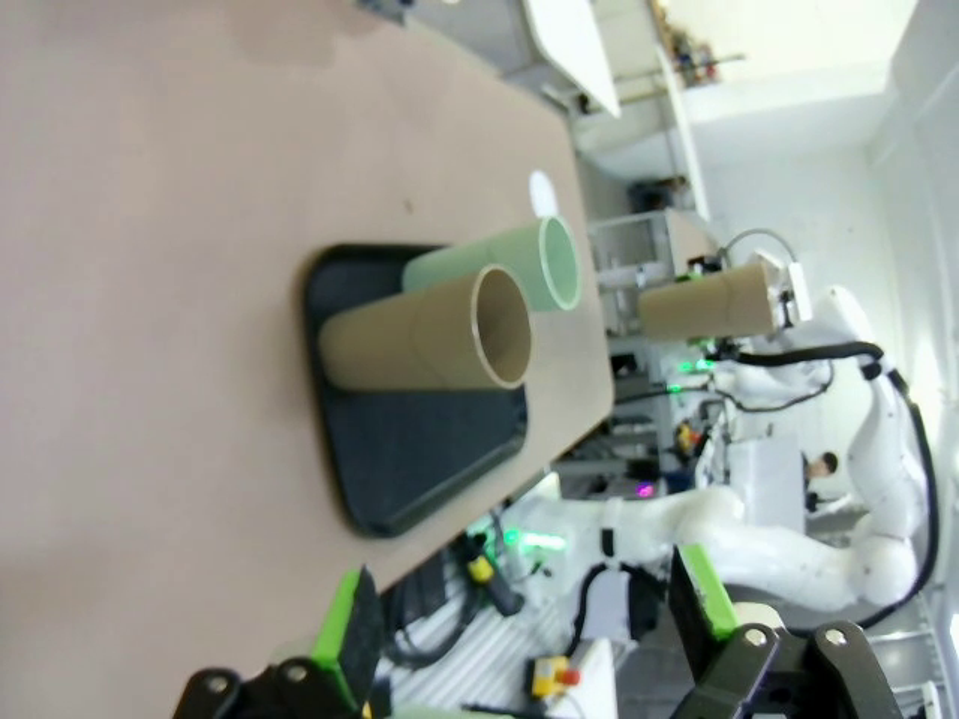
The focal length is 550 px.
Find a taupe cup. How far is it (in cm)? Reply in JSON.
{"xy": [457, 333], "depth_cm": 35.0}
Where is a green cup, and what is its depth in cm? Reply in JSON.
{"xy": [537, 250], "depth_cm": 44.7}
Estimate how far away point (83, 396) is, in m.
0.263
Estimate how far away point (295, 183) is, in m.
0.423
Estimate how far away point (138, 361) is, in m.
0.299
